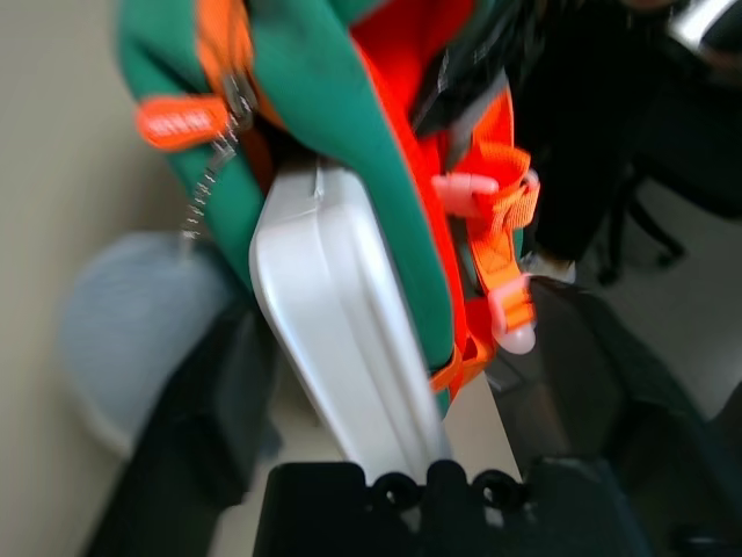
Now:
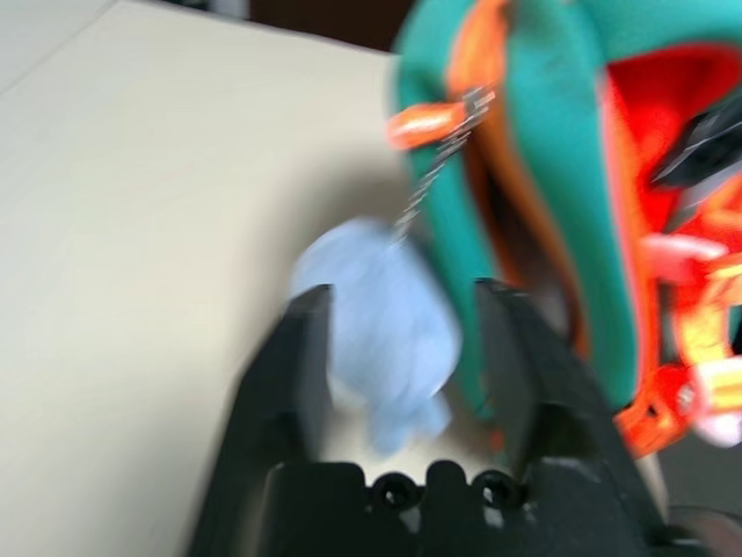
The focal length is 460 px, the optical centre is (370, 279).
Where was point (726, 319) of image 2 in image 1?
[511, 242]
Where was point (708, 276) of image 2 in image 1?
[485, 210]
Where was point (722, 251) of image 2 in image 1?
[495, 184]
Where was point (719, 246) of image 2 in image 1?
[491, 180]
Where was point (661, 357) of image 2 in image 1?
[465, 288]
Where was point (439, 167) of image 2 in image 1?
moved
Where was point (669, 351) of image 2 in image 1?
[470, 280]
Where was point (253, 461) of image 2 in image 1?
on the gripper
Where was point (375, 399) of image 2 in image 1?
hidden
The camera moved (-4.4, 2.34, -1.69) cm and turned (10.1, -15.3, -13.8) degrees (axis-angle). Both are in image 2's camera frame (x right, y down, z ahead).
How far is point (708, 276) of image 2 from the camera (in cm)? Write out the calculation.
Same point in image 1: (485, 210)
Lens distortion: small
With the camera's turn undone = (485, 210) rotated by (-10.1, 15.3, 13.8) degrees = (631, 337)
Parallax in x = 631 - 708 = -77 px
Pixels from centre = 631 - 370 = 261 px
Depth = (focal length * move right - pixels from centre * move ahead) / parallax = (460 * (-4.4) - 261 * (-1.69)) / (-77) = (-2024 - (-441.09)) / (-77) = -1582.91 / (-77) = 20.6 cm
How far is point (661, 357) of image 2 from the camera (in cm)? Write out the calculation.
Same point in image 1: (465, 288)
Lens distortion: small
With the camera's turn undone = (465, 288) rotated by (-10.1, 15.3, 13.8) degrees = (591, 417)
Parallax in x = 591 - 661 = -70 px
Pixels from centre = 591 - 370 = 221 px
Depth = (focal length * move right - pixels from centre * move ahead) / parallax = (460 * (-4.4) - 221 * (-1.69)) / (-70) = (-2024 - (-373.49)) / (-70) = -1650.51 / (-70) = 23.6 cm
